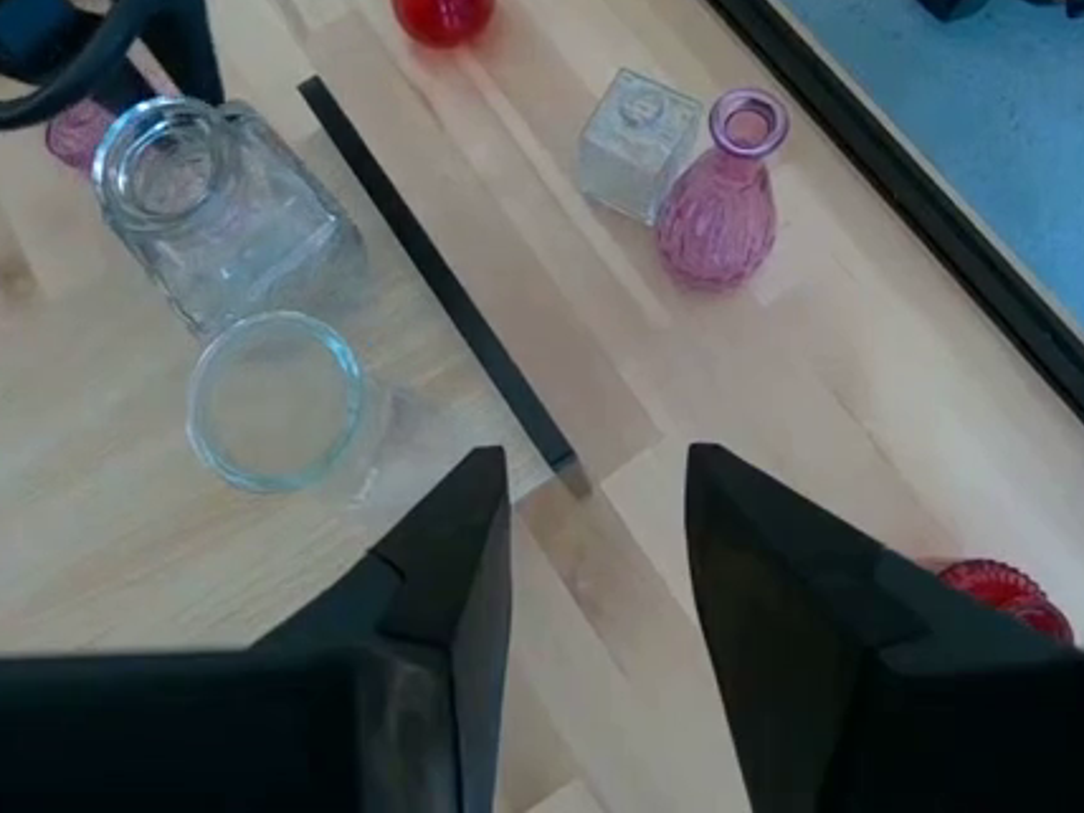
How wide is the pink bottle vase at (715, 226), for grasping purposes?
Answer: 52 millimetres.
Please report the distance between the lens and the pink bottle vase at (715, 226).
Answer: 440 millimetres.
